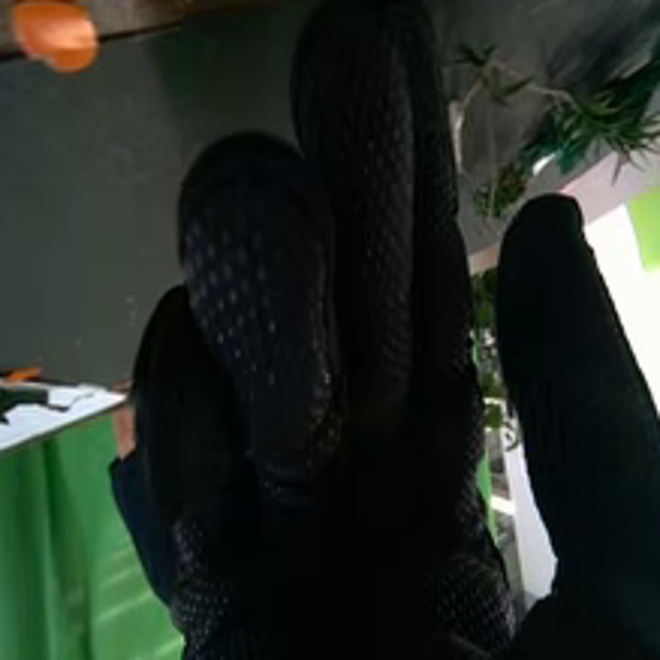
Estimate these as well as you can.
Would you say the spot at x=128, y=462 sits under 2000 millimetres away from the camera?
Yes
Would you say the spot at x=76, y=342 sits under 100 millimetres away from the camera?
No
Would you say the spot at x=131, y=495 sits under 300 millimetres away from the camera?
No
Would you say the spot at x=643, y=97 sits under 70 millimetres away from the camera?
No
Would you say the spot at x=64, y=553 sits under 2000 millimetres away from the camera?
Yes
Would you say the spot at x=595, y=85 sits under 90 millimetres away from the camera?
No
